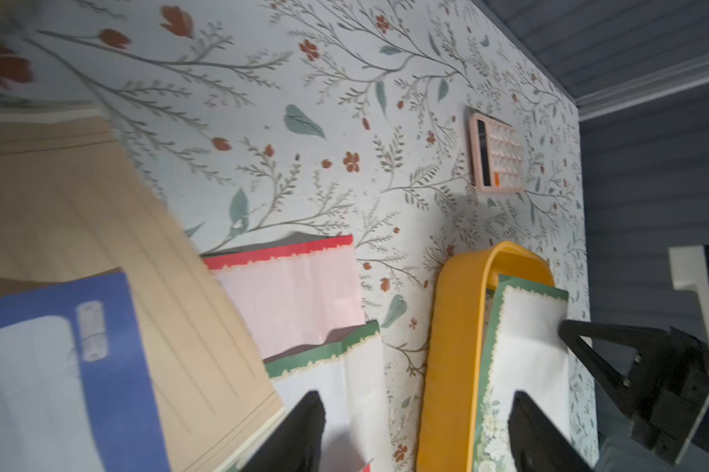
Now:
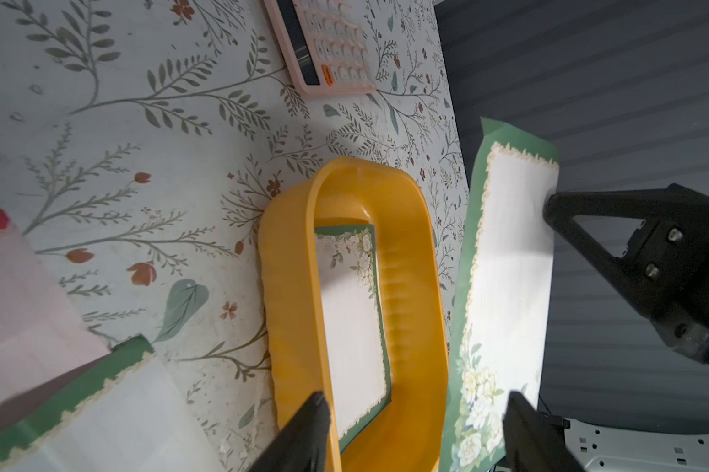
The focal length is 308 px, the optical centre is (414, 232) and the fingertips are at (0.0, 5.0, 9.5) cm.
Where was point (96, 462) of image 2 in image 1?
[351, 382]
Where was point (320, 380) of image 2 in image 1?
[469, 390]
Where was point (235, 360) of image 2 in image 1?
[409, 359]
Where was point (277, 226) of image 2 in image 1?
[453, 276]
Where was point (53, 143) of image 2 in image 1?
[372, 207]
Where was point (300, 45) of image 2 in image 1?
[484, 159]
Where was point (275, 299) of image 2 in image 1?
[441, 325]
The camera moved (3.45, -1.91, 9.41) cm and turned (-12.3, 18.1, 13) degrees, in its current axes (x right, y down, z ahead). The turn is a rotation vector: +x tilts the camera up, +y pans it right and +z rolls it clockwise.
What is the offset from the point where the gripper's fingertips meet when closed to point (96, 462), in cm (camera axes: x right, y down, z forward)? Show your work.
Same point in image 1: (351, 382)
Lens distortion: small
Without the rotation = (351, 382) rotated by (12.3, -18.1, -13) degrees = (281, 339)
Disparity in x = 281 − 96 = 185 px
Pixels from centre = 281 − 414 = -133 px
Depth = (focal length × move right − pixels from centre × move ahead) ÷ disparity = (308 × 3.45 − (-133) × 9.41) ÷ 185 = (1062.6 − (-1251.53)) ÷ 185 = 2314.13 ÷ 185 = 12.5 cm
Right of the camera ≈ -13.0 cm
Down from the camera ≈ 8.8 cm
From the fingertips = (right, down, depth) − fingertips = (-13.0, 8.8, 12.5) − (0.0, 5.0, 9.5) = (-13.0, 3.8, 3.0) cm
Would closing now pinch that exact spot? no
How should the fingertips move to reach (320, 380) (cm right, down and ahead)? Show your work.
Same point in image 1: (469, 390)
Lens distortion: small
Without the rotation = (469, 390) rotated by (12.3, -18.1, -13) degrees = (395, 308)
Disparity in x = 395 − 320 = 75 px
Pixels from centre = 395 − 414 = -19 px
Depth = (focal length × move right − pixels from centre × move ahead) ÷ disparity = (308 × 3.45 − (-19) × 9.41) ÷ 75 = (1062.6 − (-178.79)) ÷ 75 = 1241.39 ÷ 75 = 16.6 cm
Right of the camera ≈ -5.0 cm
Down from the camera ≈ 7.4 cm
From the fingertips = (right, down, depth) − fingertips = (-5.0, 7.4, 16.6) − (0.0, 5.0, 9.5) = (-5.0, 2.4, 7.1) cm
Would closing now pinch that exact spot? no
